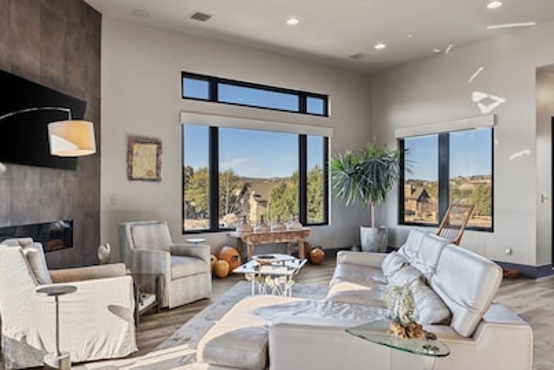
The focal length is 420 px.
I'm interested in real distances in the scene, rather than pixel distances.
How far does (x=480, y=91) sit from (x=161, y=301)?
19.1 feet

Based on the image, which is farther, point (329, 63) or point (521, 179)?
point (329, 63)

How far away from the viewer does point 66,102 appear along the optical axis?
14.9 ft

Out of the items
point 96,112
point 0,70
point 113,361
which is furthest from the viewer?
point 96,112

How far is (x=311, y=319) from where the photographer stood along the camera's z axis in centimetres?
246

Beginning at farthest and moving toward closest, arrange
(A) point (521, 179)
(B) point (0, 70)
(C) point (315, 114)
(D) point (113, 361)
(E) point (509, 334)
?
(C) point (315, 114), (A) point (521, 179), (B) point (0, 70), (D) point (113, 361), (E) point (509, 334)

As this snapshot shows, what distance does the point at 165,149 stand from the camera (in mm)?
6059

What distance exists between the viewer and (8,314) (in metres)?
2.91

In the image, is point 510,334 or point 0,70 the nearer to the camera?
point 510,334

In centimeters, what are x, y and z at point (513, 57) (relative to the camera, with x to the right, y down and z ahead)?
(349, -190, 652)

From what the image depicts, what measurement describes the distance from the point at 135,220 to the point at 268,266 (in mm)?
2238

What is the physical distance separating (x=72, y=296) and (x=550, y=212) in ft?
22.2

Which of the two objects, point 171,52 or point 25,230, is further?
point 171,52

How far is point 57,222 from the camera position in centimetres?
460

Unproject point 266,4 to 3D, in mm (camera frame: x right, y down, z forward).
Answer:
(-155, -2285, 5354)

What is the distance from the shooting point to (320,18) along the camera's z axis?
586cm

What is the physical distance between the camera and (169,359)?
311 cm

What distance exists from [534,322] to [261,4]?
4677 mm

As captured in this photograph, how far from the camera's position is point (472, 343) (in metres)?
2.22

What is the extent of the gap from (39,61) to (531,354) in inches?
195

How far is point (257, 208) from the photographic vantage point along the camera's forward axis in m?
7.12

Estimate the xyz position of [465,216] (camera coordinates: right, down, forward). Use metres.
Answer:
(2.88, 0.49, 6.66)

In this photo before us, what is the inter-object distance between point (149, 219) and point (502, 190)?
17.6 feet
